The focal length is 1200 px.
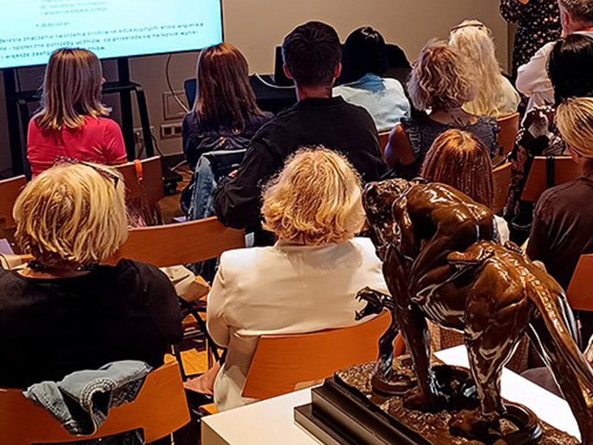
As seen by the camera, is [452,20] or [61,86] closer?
[61,86]

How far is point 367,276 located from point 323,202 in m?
0.23

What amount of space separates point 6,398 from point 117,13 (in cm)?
517

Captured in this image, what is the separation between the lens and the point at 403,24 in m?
8.82

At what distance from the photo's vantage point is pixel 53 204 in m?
2.82

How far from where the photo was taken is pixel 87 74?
4.99 metres

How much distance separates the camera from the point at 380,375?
6.69ft

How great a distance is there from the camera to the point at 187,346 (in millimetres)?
4914

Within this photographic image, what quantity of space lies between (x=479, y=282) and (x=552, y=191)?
1.87 m

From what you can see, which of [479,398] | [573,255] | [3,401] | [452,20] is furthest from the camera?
[452,20]

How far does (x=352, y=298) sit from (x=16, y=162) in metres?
4.85

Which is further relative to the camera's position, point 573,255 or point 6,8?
point 6,8

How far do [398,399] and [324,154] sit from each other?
3.76 ft

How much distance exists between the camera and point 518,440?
176cm

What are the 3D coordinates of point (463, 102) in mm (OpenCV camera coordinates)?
(638, -459, 4568)

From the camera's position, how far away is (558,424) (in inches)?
82.9

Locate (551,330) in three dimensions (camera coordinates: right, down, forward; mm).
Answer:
(352, 149, 1656)

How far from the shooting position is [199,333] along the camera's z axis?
498 cm

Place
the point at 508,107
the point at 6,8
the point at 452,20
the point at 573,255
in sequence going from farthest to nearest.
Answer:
the point at 452,20 → the point at 6,8 → the point at 508,107 → the point at 573,255

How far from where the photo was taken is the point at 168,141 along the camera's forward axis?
814cm

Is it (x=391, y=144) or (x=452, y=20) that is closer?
(x=391, y=144)

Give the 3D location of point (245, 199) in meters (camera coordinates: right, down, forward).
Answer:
(-0.17, -0.08, 4.05)

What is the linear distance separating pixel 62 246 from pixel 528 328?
142 centimetres
